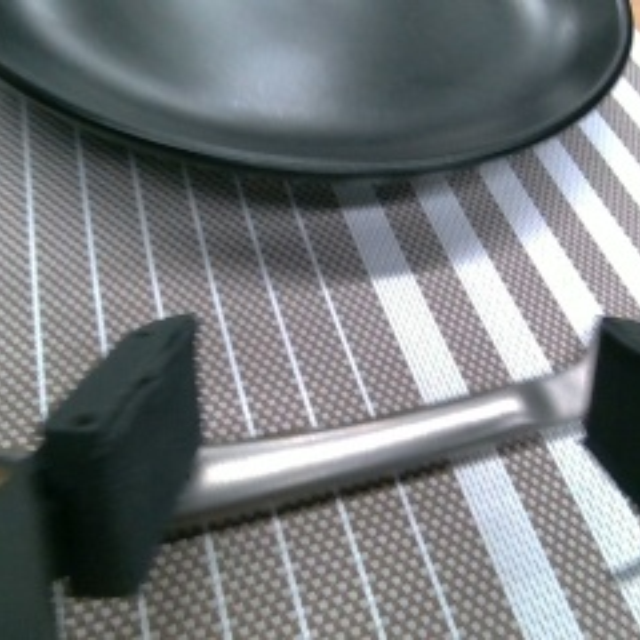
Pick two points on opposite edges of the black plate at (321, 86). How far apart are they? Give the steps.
Real size ≈ 14.6 cm
Edges: (17, 88), (609, 88)
Apparent size = 609 - 17 = 592 px
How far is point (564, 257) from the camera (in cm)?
15.7
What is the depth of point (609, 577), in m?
0.113
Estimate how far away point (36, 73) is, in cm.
13.2
